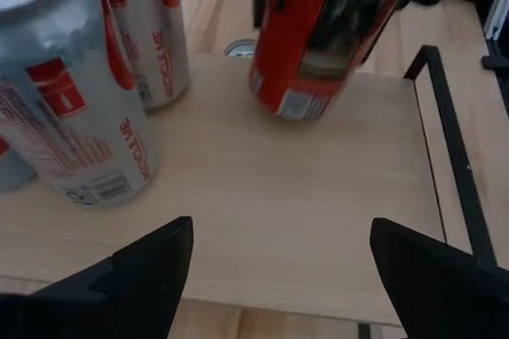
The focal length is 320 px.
Sideways and up-down adjustment to point the claw at the red can seen at 319,33?
Options: right by 0.023 m, up by 0.070 m | right by 0.023 m, down by 0.070 m | left by 0.023 m, down by 0.070 m | left by 0.023 m, up by 0.070 m

right by 0.023 m, up by 0.070 m

From where this photo was taken, how far away is the red can seen at 319,33?
Options: 0.625 m | 1.220 m | 0.164 m | 0.320 m

0.164 m

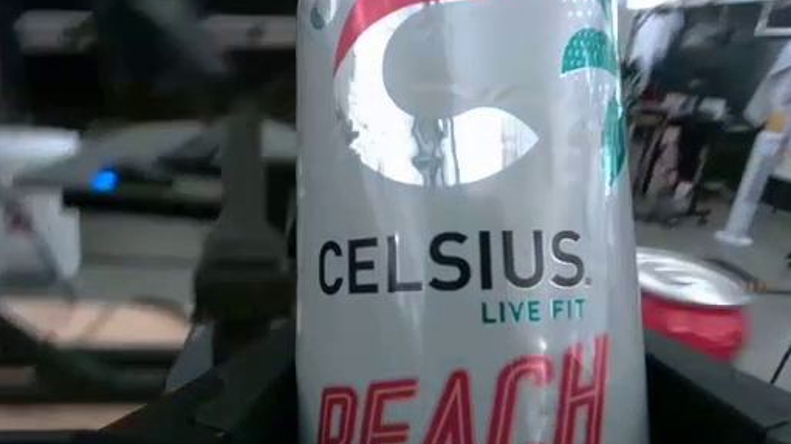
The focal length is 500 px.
From where this photo was taken, how far away is the can seen at 472,382?
Options: 0.127 m | 0.091 m | 0.065 m | 0.178 m

0.065 m

